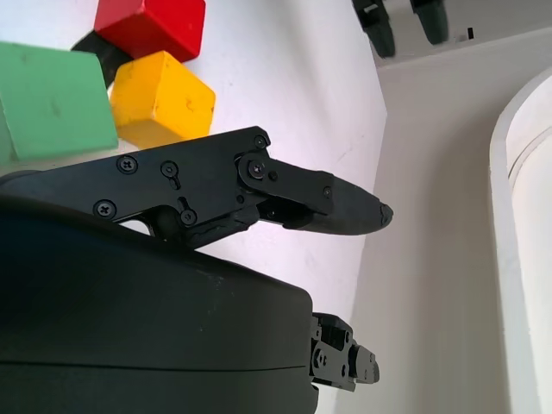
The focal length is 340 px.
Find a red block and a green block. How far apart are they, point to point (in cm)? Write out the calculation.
Red block: pixel (142, 28), depth ≈ 20.8 cm
Green block: pixel (54, 103), depth ≈ 15.0 cm
Offset across the image ≈ 6.6 cm
Depth offset = 20.8 - 15.0 = 5.8 cm
Straight-line distance = √(offset across the image² + depth offset²) = √(6.6² + 5.8²) = 8.8 cm
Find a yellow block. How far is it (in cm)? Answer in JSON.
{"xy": [161, 105], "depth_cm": 20.6}
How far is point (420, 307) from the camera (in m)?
0.758
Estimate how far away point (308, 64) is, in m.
0.511
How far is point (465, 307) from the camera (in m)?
0.728
